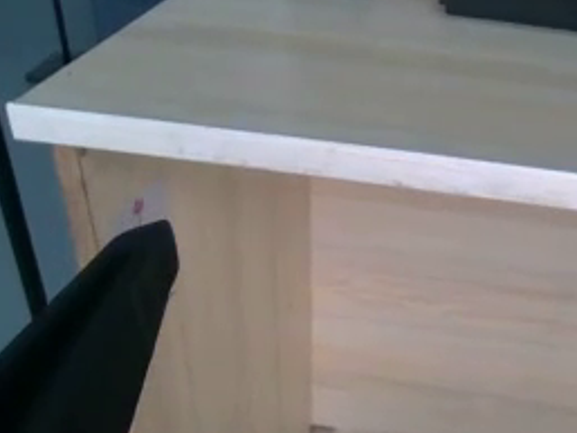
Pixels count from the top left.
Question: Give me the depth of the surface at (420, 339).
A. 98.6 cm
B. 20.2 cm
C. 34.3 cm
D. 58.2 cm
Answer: A

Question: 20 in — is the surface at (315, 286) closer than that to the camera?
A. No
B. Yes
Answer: A

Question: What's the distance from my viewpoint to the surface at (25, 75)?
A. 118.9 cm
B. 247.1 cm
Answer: B

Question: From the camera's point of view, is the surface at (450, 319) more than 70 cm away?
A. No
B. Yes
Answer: B

